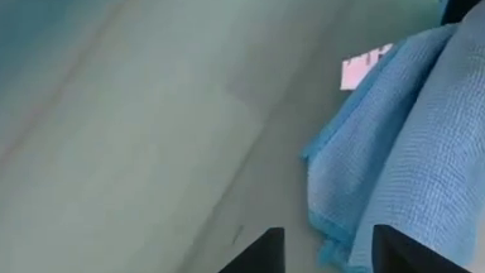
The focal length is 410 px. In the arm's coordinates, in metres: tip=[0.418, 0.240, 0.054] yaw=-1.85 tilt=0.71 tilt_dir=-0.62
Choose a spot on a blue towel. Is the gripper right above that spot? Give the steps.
Blue towel: at (425, 132)
Going straight down, the gripper lands at: (276, 263)
Gap right in the image ≈ 0.045 m
Gap up in the image ≈ 0.045 m
Image right, in the arm's axes = (cos(yaw), sin(yaw)) = (cos(-1.85), sin(-1.85)) = (-0.276, -0.961)
Image up, in the arm's axes = (-sin(yaw), cos(yaw)) = (0.961, -0.276)
Move = gap right · image right + gap up · image up = 0.045 · (-0.276, -0.961) + 0.045 · (0.961, -0.276) = (0.031, -0.056) m
Target = tip + move = (0.418, 0.240) + (0.031, -0.056) = (0.449, 0.184) m
Distance to move = √(0.031² + (-0.056)²) = 0.064 m
Lined up (within 0.02 m)? 0.064 ≥ 0.02, so no
